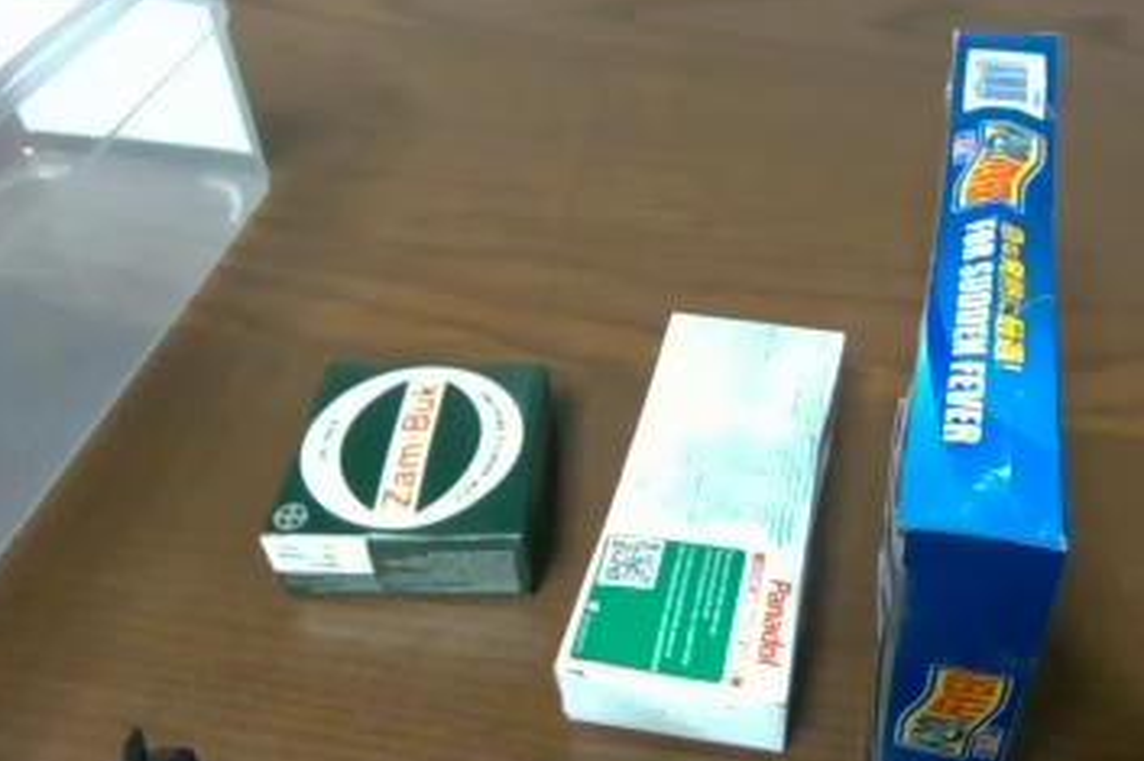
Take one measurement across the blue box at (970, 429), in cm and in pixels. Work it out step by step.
Physical size ≈ 2.5 cm
Edges: (898, 420), (1062, 442)
Apparent size = √((1062 − 898)² + (442 − 420)²) = 165 px
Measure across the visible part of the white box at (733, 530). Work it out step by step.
Physical size ≈ 4.8 cm
Edges: (610, 513), (809, 542)
Apparent size = √((809 − 610)² + (542 − 513)²) = 201 px
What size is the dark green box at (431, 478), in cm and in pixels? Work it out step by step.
Physical size ≈ 6.3 cm
Edges: (291, 475), (547, 481)
Apparent size = √((547 − 291)² + (481 − 475)²) = 256 px
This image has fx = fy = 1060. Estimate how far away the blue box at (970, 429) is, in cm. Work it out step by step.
Distance = focal length × physical size ÷ apparent size = 1060 × 2.5 ÷ 165 = 16.1 cm
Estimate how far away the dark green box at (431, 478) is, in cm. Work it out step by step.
Distance = focal length × physical size ÷ apparent size = 1060 × 6.3 ÷ 256 = 26.1 cm
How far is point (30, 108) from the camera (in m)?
0.259
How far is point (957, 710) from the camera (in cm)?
18.6
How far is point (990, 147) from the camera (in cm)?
22.1
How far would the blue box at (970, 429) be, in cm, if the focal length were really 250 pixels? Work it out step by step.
Distance = focal length × physical size ÷ apparent size = 250 × 2.5 ÷ 165 = 3.8 cm
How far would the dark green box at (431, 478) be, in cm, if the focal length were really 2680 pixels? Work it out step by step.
Distance = focal length × physical size ÷ apparent size = 2680 × 6.3 ÷ 256 = 66.0 cm
